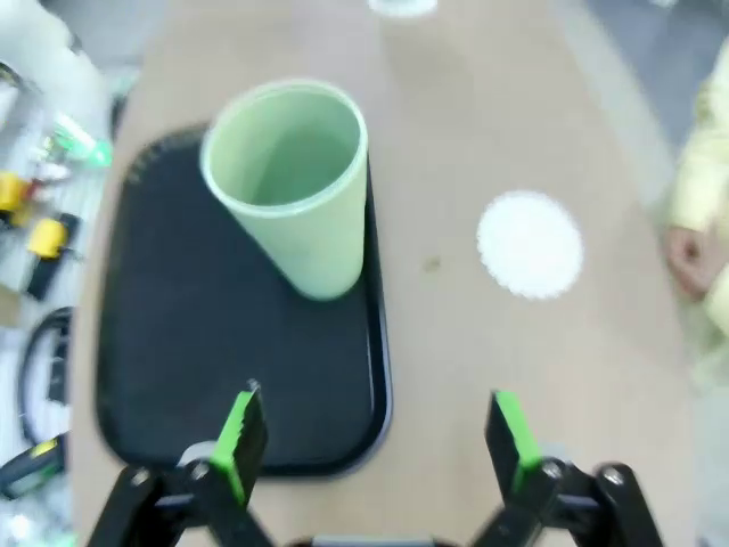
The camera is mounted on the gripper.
Give me the range from the camera to point x=558, y=15. Round it. -> 167 cm
Give me the range from the camera to point x=124, y=287. Round it. -> 35 cm
Give me the range from the camera to point x=644, y=422. Round it. -> 29 cm
Give me the range from the camera to point x=640, y=315. Round it. -> 32 cm
Give me the range from the camera to point x=309, y=156. Round it. -> 27 cm
Give me the range from the camera to point x=129, y=447. Round it. -> 30 cm
Does point x=131, y=18 sit beyond the 300 cm mark from the camera? -> No
